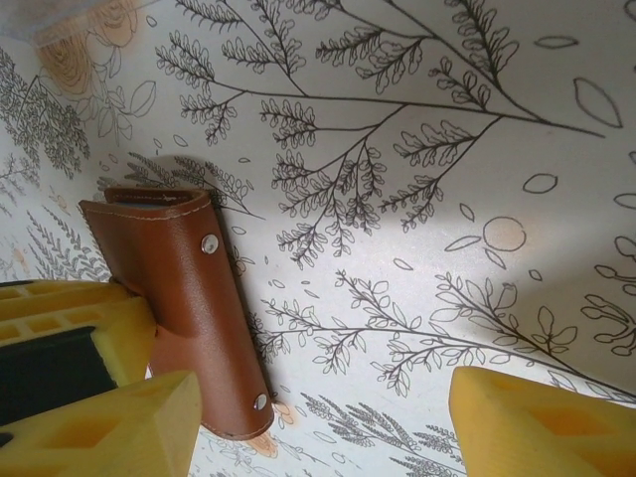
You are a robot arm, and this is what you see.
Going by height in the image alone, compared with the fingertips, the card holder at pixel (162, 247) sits higher.
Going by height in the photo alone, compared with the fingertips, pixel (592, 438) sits lower.
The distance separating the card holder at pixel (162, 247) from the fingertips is 0.072 meters.
